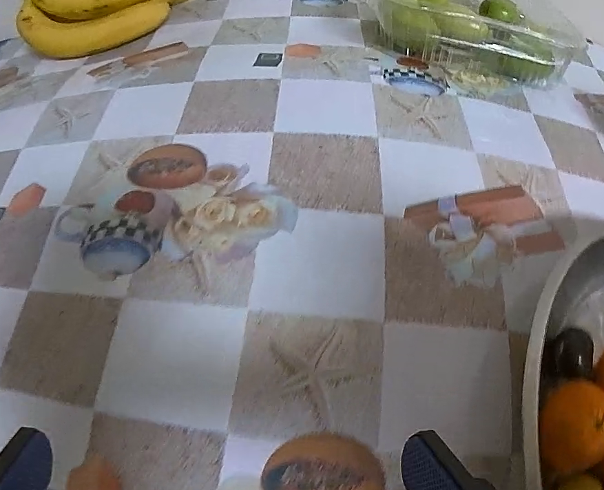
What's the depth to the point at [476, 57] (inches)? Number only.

12.3

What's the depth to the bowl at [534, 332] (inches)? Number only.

6.4

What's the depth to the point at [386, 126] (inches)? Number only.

10.8

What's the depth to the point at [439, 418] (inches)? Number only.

6.8

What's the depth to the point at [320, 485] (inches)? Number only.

6.2

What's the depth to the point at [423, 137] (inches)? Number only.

10.6

